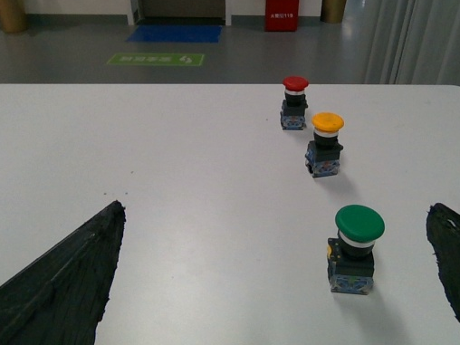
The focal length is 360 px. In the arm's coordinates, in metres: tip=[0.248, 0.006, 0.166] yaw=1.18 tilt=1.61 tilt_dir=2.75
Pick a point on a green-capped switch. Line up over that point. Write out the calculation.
Green-capped switch: at (354, 248)
Where the gripper would land: below the image
Offset right in the image ≈ 0.073 m
Offset up in the image ≈ 0.119 m
Image right, in the arm's axes = (cos(yaw), sin(yaw)) = (cos(1.18), sin(1.18)) = (0.381, 0.925)
Image up, in the arm's axes = (-sin(yaw), cos(yaw)) = (-0.925, 0.381)
Move = offset right × image right + offset up × image up = 0.073 × (0.381, 0.925) + 0.119 × (-0.925, 0.381) = (-0.082, 0.113) m
Goal = tip + move = (0.248, 0.006) + (-0.082, 0.113) = (0.166, 0.119) m
Distance to move = √((-0.082)² + 0.113²) = 0.140 m
Lined up before moving (within 0.02 m)? 0.140 ≥ 0.02, so no
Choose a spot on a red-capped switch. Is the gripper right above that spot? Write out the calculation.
Red-capped switch: at (294, 101)
Where the gripper would land: below the image
Offset right in the image ≈ 0.065 m
Offset up in the image ≈ 0.405 m
Image right, in the arm's axes = (cos(yaw), sin(yaw)) = (cos(1.18), sin(1.18)) = (0.381, 0.925)
Image up, in the arm's axes = (-sin(yaw), cos(yaw)) = (-0.925, 0.381)
Move = offset right × image right + offset up × image up = 0.065 × (0.381, 0.925) + 0.405 × (-0.925, 0.381) = (-0.350, 0.214) m
Goal = tip + move = (0.248, 0.006) + (-0.350, 0.214) = (-0.102, 0.220) m
Distance to move = √((-0.350)² + 0.214²) = 0.410 m
Lined up (within 0.02 m)? 0.410 ≥ 0.02, so no
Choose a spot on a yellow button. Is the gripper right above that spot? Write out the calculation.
Yellow button: at (325, 144)
Where the gripper would land: below the image
Offset right in the image ≈ 0.085 m
Offset up in the image ≈ 0.286 m
Image right, in the arm's axes = (cos(yaw), sin(yaw)) = (cos(1.18), sin(1.18)) = (0.381, 0.925)
Image up, in the arm's axes = (-sin(yaw), cos(yaw)) = (-0.925, 0.381)
Move = offset right × image right + offset up × image up = 0.085 × (0.381, 0.925) + 0.286 × (-0.925, 0.381) = (-0.232, 0.188) m
Goal = tip + move = (0.248, 0.006) + (-0.232, 0.188) = (0.016, 0.194) m
Distance to move = √((-0.232)² + 0.188²) = 0.299 m
Lined up (within 0.02 m)? 0.299 ≥ 0.02, so no
